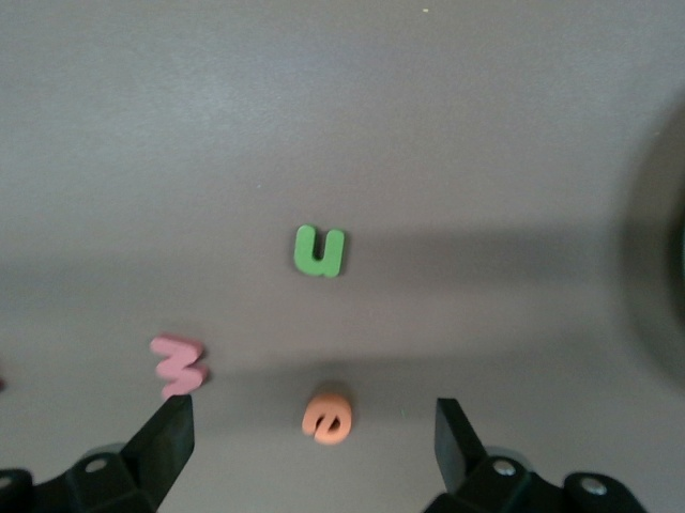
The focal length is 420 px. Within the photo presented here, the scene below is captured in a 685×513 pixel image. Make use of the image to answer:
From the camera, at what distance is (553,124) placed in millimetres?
196

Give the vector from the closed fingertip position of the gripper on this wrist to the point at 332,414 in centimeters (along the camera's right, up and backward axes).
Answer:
(0.4, -2.5, -6.1)

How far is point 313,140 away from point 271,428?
6.27 inches

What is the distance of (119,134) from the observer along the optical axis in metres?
0.205

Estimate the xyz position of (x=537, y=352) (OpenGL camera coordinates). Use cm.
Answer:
(10.2, -5.0, -21.8)

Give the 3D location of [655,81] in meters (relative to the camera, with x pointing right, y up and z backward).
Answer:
(0.144, 0.082, -0.190)

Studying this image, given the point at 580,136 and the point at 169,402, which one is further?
the point at 580,136

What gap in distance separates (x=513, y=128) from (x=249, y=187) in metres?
0.131

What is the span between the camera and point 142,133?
0.671 feet

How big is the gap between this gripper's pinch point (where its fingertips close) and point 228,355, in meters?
0.082

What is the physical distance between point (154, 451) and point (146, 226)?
0.128 meters

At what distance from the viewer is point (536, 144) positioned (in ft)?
0.649

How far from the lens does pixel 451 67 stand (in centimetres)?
19.3

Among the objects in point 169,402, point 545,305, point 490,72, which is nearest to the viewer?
point 169,402

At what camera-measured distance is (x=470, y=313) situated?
0.215 m

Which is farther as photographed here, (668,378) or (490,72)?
(668,378)

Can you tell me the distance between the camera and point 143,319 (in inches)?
8.81

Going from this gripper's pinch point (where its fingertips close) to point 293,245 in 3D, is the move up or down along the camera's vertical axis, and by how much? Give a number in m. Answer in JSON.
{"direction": "up", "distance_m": 0.066}

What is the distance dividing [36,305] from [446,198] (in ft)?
0.745

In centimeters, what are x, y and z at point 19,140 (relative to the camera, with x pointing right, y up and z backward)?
(-16.5, 6.0, -20.8)

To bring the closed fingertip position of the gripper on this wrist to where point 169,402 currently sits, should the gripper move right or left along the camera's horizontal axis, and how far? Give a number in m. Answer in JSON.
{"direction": "left", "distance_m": 0.049}

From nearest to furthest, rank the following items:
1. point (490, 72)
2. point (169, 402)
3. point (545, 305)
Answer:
1. point (169, 402)
2. point (490, 72)
3. point (545, 305)

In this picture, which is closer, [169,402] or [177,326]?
[169,402]

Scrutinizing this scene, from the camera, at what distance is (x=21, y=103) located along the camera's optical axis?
20.4cm

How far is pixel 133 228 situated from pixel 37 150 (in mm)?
61

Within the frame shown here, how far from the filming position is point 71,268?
0.721 ft

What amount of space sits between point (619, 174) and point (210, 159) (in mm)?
200
